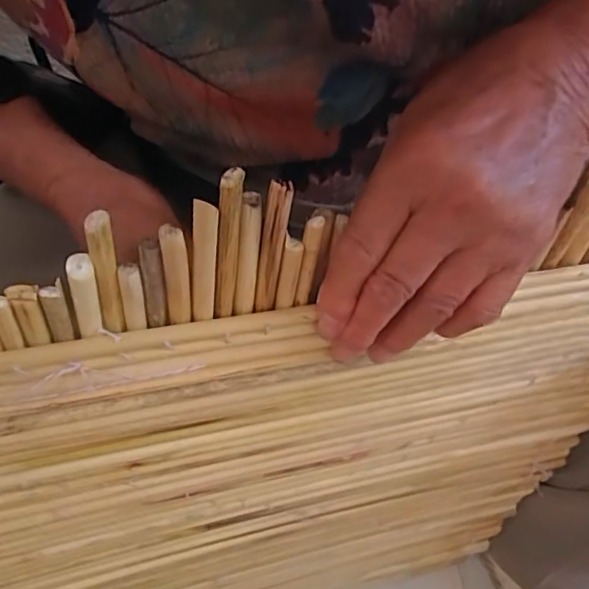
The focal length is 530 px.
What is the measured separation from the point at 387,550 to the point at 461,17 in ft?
1.395

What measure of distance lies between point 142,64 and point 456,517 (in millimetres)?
440

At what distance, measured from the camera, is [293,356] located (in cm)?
24.6

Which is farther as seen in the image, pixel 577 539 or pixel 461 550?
pixel 461 550

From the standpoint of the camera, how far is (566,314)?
300 millimetres

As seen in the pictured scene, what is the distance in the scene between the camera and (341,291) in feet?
0.714

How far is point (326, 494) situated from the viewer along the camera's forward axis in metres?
0.369

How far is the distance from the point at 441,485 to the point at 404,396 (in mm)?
150

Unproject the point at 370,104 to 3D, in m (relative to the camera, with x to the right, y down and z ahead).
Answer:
(0.036, -0.094, 0.274)

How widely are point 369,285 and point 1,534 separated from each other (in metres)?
0.234

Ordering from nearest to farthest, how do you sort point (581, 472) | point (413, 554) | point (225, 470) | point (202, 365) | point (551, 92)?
point (551, 92) < point (202, 365) < point (225, 470) < point (581, 472) < point (413, 554)

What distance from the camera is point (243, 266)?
0.214m

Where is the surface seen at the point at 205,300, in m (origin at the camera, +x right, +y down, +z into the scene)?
(-0.038, 0.003, 0.219)

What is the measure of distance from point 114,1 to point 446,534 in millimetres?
494

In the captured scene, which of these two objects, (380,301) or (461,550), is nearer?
(380,301)

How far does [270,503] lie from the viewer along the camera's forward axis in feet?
1.149

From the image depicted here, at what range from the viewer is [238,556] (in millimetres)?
392

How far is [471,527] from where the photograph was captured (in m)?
0.507

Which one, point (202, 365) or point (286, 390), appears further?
point (286, 390)

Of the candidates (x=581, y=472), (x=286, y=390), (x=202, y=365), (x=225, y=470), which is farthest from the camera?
(x=581, y=472)

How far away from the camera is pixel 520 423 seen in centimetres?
37.8

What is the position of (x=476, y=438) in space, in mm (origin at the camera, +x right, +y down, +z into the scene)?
(124, 101, 378)

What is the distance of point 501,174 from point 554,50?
1.97 inches
